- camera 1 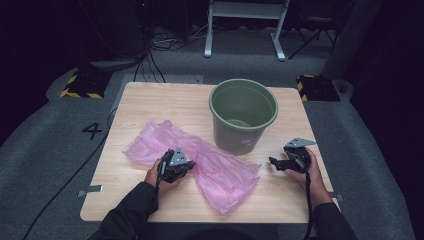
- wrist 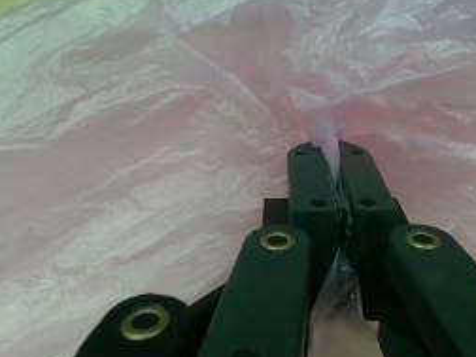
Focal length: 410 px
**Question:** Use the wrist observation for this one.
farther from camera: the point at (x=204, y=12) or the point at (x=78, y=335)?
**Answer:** The point at (x=204, y=12)

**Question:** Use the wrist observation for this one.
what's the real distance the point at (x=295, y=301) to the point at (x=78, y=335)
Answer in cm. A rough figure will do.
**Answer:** ~7 cm

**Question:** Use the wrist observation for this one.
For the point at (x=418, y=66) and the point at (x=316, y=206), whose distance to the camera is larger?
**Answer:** The point at (x=418, y=66)

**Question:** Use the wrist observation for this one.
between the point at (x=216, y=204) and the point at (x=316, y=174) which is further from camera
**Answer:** The point at (x=216, y=204)

